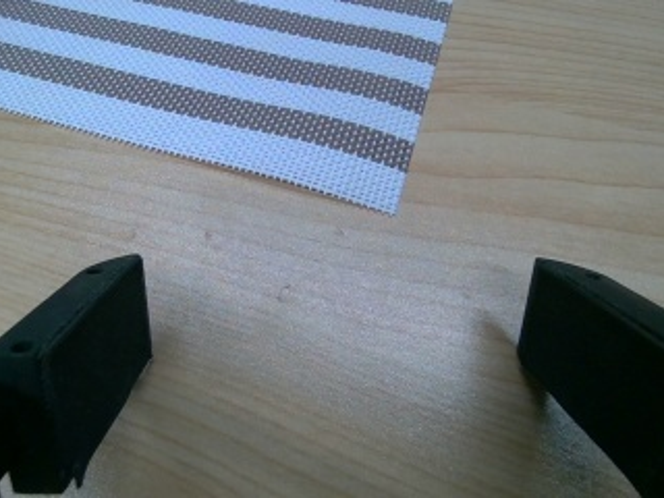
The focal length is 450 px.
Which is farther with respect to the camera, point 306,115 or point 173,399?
point 306,115

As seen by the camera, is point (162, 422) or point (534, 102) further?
point (534, 102)

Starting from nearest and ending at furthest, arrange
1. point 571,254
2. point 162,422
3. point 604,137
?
point 162,422
point 571,254
point 604,137

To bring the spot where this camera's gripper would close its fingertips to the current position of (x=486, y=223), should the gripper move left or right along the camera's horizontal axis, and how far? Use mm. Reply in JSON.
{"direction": "right", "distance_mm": 41}

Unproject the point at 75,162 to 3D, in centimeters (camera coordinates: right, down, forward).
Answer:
(-7.2, -2.4, 12.0)

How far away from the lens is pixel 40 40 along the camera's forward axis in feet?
0.470

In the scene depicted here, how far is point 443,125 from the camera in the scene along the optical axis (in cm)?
13.6

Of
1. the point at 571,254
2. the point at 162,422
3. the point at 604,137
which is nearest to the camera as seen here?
the point at 162,422

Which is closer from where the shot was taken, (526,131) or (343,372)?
(343,372)

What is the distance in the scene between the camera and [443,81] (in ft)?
0.475

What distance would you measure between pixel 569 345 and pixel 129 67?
14.2 cm

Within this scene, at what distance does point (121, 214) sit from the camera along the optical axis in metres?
0.113

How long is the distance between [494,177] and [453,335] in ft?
0.159

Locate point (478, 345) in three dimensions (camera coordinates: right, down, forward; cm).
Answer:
(3.3, 2.2, 10.4)

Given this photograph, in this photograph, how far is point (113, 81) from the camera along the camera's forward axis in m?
0.136

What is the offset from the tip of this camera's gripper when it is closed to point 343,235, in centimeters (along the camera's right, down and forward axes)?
(0.4, -1.0, 0.3)

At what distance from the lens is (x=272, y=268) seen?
10.9 cm

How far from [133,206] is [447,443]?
0.306ft

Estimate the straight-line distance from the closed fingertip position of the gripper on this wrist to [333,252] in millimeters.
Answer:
6

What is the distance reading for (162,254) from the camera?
109 mm

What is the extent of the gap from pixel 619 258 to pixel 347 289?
2.71 inches

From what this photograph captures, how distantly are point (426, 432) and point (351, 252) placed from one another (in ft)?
0.144

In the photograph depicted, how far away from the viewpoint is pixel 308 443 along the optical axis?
9.1 centimetres

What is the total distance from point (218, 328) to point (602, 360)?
2.87 inches

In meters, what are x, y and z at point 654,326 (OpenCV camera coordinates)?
(0.044, 0.011, 0.066)

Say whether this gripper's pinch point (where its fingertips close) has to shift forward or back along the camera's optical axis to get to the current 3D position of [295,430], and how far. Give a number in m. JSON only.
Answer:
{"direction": "back", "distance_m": 0.021}

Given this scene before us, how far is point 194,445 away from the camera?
0.089 m
